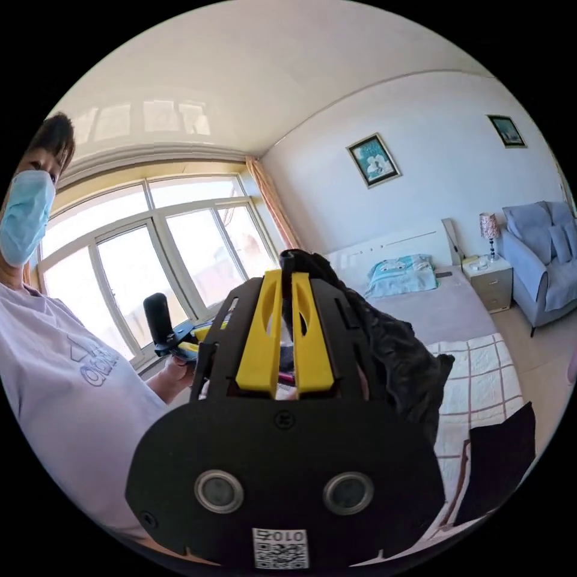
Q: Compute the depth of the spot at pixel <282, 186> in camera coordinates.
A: 2.65 m
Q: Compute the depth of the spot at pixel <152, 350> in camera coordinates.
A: 1.37 m
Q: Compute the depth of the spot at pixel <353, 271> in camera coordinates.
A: 2.56 m
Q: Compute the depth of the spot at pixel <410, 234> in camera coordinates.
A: 1.85 m
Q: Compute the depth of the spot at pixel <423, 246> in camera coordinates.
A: 1.77 m
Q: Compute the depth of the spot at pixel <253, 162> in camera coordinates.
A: 2.41 m
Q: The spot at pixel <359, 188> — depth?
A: 2.01 m
